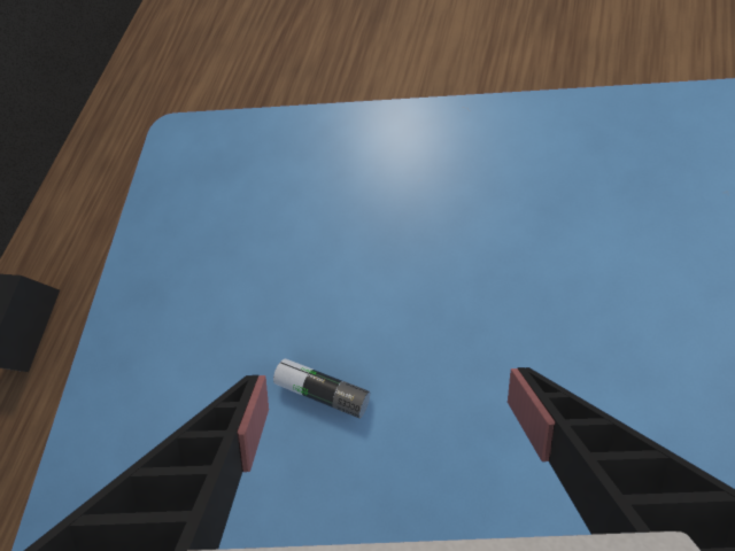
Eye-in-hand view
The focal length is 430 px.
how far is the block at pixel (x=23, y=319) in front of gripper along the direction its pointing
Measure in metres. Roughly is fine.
0.14 metres
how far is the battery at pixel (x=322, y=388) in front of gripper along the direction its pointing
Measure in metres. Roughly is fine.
0.07 metres
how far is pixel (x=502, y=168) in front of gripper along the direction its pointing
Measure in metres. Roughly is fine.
0.15 metres
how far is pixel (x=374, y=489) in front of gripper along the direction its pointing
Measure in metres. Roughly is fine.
0.05 metres
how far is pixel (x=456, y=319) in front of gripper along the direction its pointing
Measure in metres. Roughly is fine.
0.09 metres
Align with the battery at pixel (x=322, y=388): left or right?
Left
